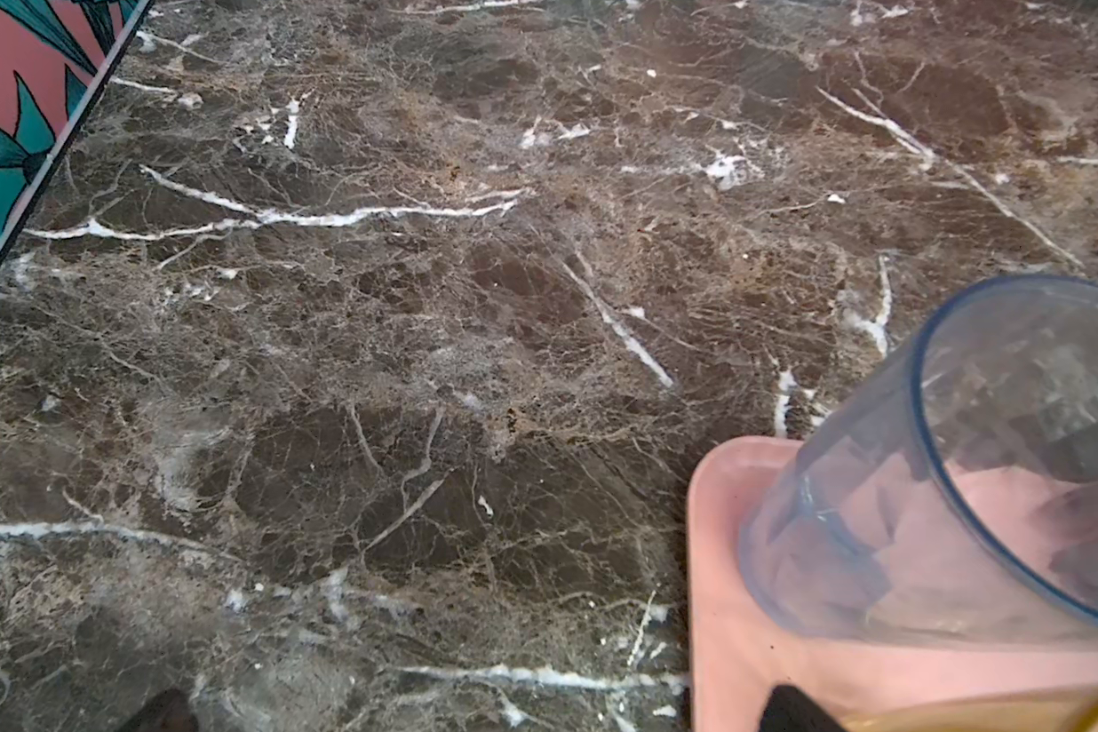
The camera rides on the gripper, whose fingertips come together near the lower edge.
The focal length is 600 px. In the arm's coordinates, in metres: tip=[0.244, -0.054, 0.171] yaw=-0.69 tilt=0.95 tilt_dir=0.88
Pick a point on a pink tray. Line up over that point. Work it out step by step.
Pink tray: pixel (746, 656)
Going straight down, the gripper lands at: (460, 719)
Offset right in the image ≈ 0.116 m
Offset up in the image ≈ 0.021 m
Image right, in the arm's axes = (cos(yaw), sin(yaw)) = (cos(-0.69), sin(-0.69)) = (0.771, -0.637)
Image up, in the arm's axes = (-sin(yaw), cos(yaw)) = (0.637, 0.771)
Move = offset right × image right + offset up × image up = 0.116 × (0.771, -0.637) + 0.021 × (0.637, 0.771) = (0.103, -0.058) m
New position = tip + move = (0.244, -0.054) + (0.103, -0.058) = (0.347, -0.112) m
Length of the move = √(0.103² + (-0.058)²) = 0.118 m
Lined up before the move (within 0.02 m)? 0.118 ≥ 0.02, so no
